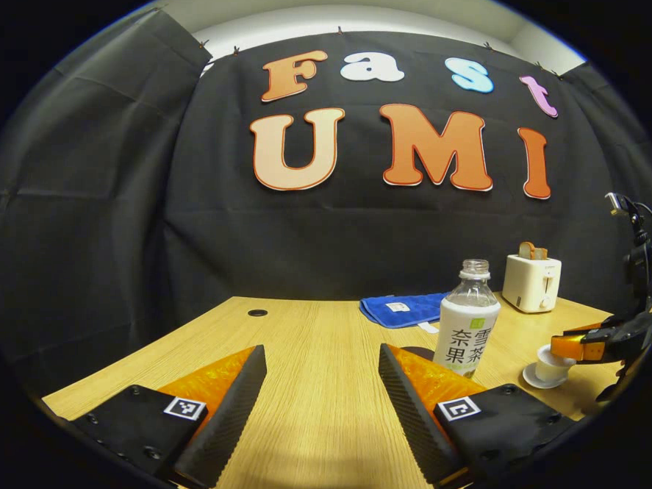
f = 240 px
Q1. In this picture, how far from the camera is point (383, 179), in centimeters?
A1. 67.3 centimeters

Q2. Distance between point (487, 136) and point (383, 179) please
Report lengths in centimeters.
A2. 45.4 centimeters

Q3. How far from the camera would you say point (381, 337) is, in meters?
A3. 0.469 meters

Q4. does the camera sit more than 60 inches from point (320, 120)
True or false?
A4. False

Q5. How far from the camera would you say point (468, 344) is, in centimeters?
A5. 16.7 centimeters

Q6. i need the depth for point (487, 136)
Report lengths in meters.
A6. 0.598 meters

